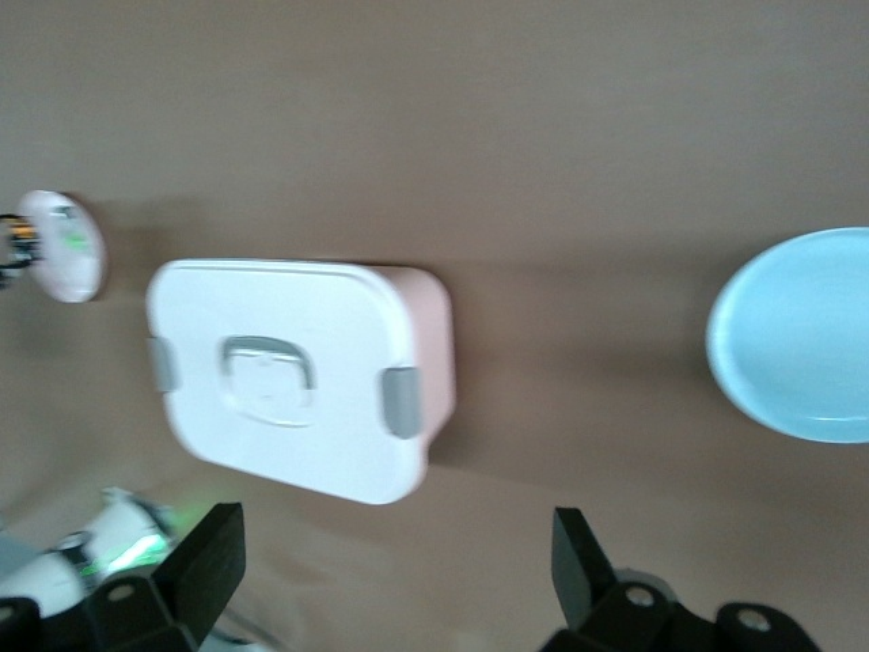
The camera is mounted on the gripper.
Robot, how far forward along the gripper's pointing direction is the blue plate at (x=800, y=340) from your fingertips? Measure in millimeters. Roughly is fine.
~286 mm

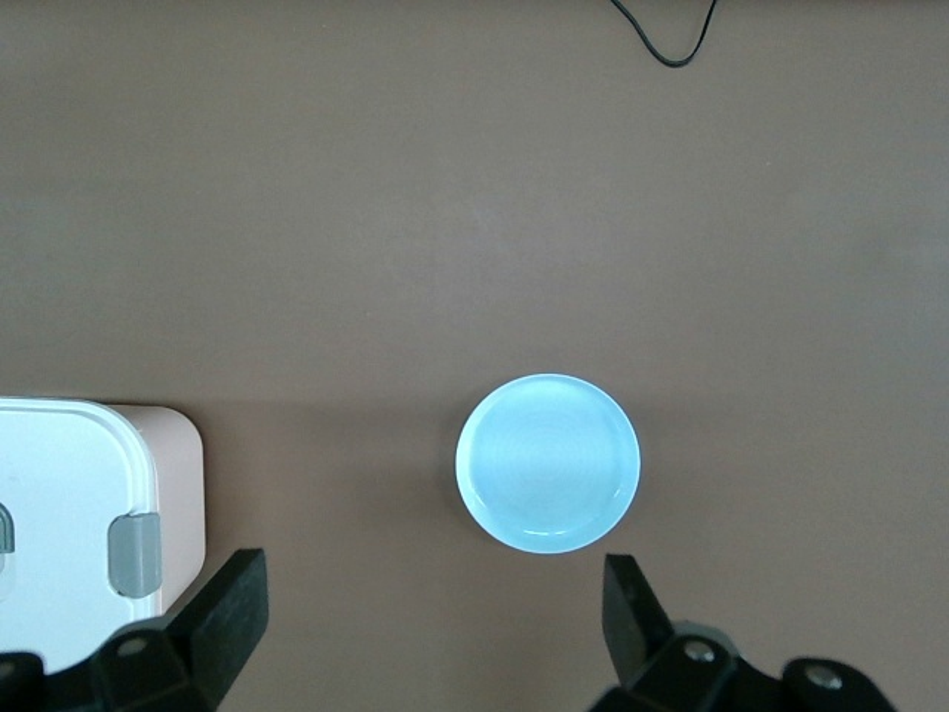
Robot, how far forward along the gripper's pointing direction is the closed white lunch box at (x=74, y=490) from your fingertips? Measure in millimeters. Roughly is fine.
~279 mm

